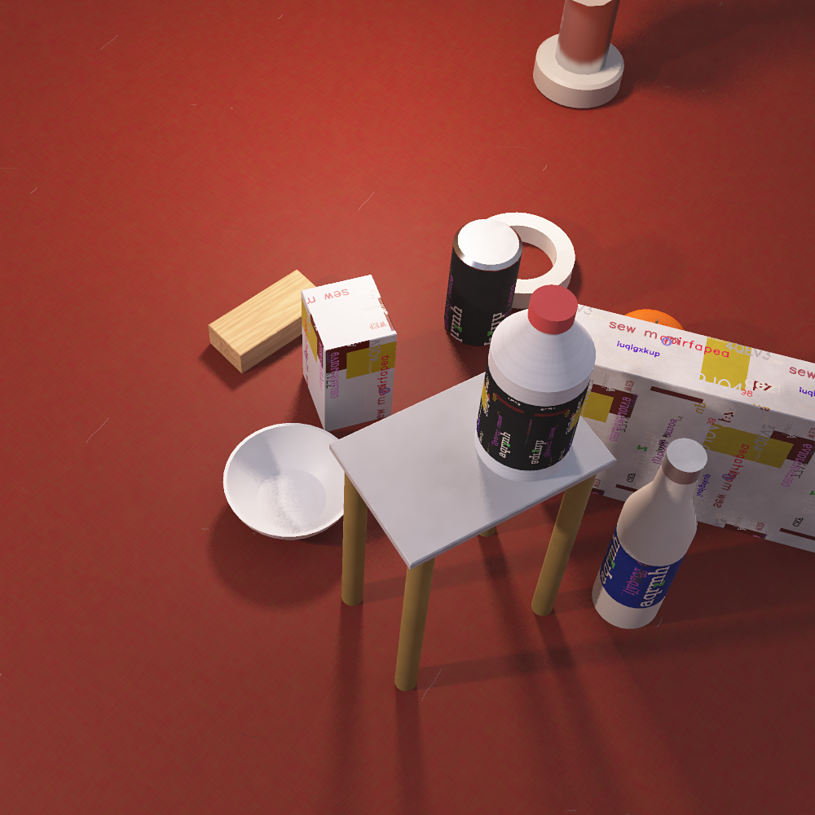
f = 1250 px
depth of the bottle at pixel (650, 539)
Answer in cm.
97.5 cm
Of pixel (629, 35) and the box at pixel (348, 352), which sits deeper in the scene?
pixel (629, 35)
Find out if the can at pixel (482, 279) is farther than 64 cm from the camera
yep
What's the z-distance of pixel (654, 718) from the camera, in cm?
104.6 cm
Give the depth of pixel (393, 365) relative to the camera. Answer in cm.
114.3 cm
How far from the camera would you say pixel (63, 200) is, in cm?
135.0 cm
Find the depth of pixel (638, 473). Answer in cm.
112.6 cm
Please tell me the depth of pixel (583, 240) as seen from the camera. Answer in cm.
135.7 cm
